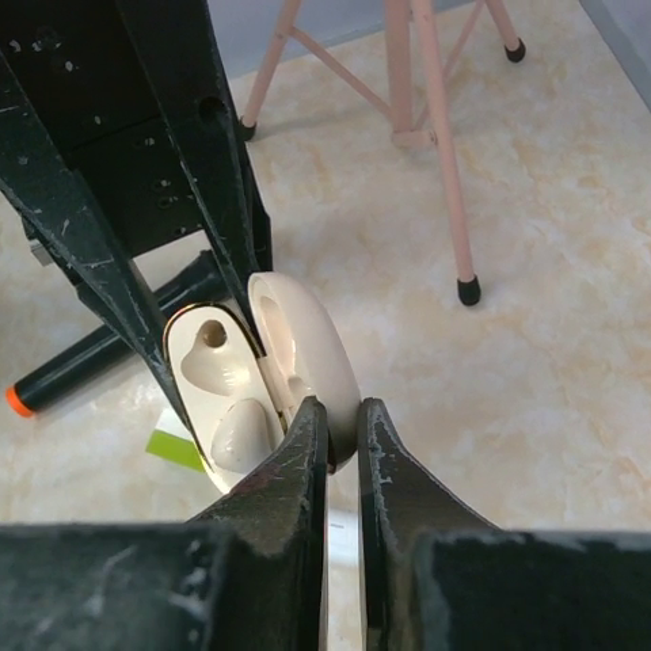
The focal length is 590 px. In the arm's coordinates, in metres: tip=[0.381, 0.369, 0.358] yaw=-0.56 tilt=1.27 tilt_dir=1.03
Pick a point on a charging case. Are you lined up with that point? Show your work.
Charging case: pixel (246, 385)
Where the gripper would land if lowered vertically: (387, 521)
Error right in the image ≈ -0.027 m
Error up in the image ≈ 0.007 m
Image right, in the arm's axes = (cos(yaw), sin(yaw)) = (cos(-0.56), sin(-0.56)) = (0.847, -0.531)
Image up, in the arm's axes = (-sin(yaw), cos(yaw)) = (0.531, 0.847)
Move = error right · image right + error up · image up = -0.027 · (0.847, -0.531) + 0.007 · (0.531, 0.847) = (-0.019, 0.020) m
Goal = tip + move = (0.381, 0.369) + (-0.019, 0.020) = (0.362, 0.389) m
Distance to move = √((-0.019)² + 0.020²) = 0.028 m
Lined up (within 0.02 m)? 0.028 ≥ 0.02, so no
